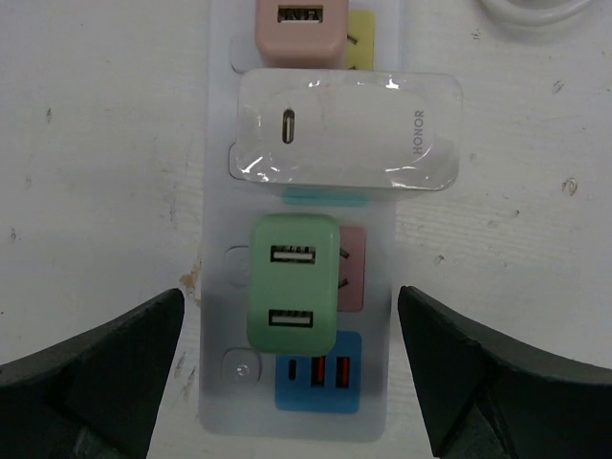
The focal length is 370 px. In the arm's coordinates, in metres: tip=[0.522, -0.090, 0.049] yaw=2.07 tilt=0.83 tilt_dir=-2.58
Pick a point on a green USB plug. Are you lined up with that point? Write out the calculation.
Green USB plug: at (294, 282)
Where the gripper would land, going straight down: (291, 294)
Error right in the image: about 0.006 m
Error up in the image: about 0.011 m
Image right, in the arm's axes = (cos(yaw), sin(yaw)) = (cos(2.07), sin(2.07)) = (-0.479, 0.878)
Image up, in the arm's axes = (-sin(yaw), cos(yaw)) = (-0.878, -0.479)
Move = error right * image right + error up * image up = 0.006 * (-0.479, 0.878) + 0.011 * (-0.878, -0.479) = (-0.013, 0.000) m
Target = tip + move = (0.522, -0.090) + (-0.013, 0.000) = (0.509, -0.090) m
Length of the move = sqrt((-0.013)^2 + 0.000^2) = 0.013 m
Lined up (within 0.02 m)? 0.013 < 0.02, so yes
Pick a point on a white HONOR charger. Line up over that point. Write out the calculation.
White HONOR charger: at (344, 129)
Where the gripper would land, going straight down: (291, 294)
Error right in the image: about 0.020 m
Error up in the image: about 0.051 m
Image right, in the arm's axes = (cos(yaw), sin(yaw)) = (cos(2.07), sin(2.07)) = (-0.479, 0.878)
Image up, in the arm's axes = (-sin(yaw), cos(yaw)) = (-0.878, -0.479)
Move = error right * image right + error up * image up = 0.020 * (-0.479, 0.878) + 0.051 * (-0.878, -0.479) = (-0.054, -0.007) m
Target = tip + move = (0.522, -0.090) + (-0.054, -0.007) = (0.468, -0.097) m
Length of the move = sqrt((-0.054)^2 + (-0.007)^2) = 0.054 m
Lined up before the move (within 0.02 m)? 0.054 >= 0.02, so no
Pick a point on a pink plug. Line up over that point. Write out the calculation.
Pink plug: at (295, 29)
Where the gripper would land, going straight down: (291, 294)
Error right in the image: about 0.006 m
Error up in the image: about 0.081 m
Image right, in the arm's axes = (cos(yaw), sin(yaw)) = (cos(2.07), sin(2.07)) = (-0.479, 0.878)
Image up, in the arm's axes = (-sin(yaw), cos(yaw)) = (-0.878, -0.479)
Move = error right * image right + error up * image up = 0.006 * (-0.479, 0.878) + 0.081 * (-0.878, -0.479) = (-0.074, -0.034) m
Target = tip + move = (0.522, -0.090) + (-0.074, -0.034) = (0.448, -0.124) m
Length of the move = sqrt((-0.074)^2 + (-0.034)^2) = 0.081 m
Lined up before the move (within 0.02 m)? 0.081 >= 0.02, so no
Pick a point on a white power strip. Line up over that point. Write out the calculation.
White power strip: at (221, 144)
Where the gripper would land, going straight down: (291, 294)
Error right in the image: about -0.030 m
Error up in the image: about 0.060 m
Image right, in the arm's axes = (cos(yaw), sin(yaw)) = (cos(2.07), sin(2.07)) = (-0.479, 0.878)
Image up, in the arm's axes = (-sin(yaw), cos(yaw)) = (-0.878, -0.479)
Move = error right * image right + error up * image up = -0.030 * (-0.479, 0.878) + 0.060 * (-0.878, -0.479) = (-0.038, -0.055) m
Target = tip + move = (0.522, -0.090) + (-0.038, -0.055) = (0.484, -0.145) m
Length of the move = sqrt((-0.038)^2 + (-0.055)^2) = 0.067 m
Lined up before the move (within 0.02 m)? 0.067 >= 0.02, so no
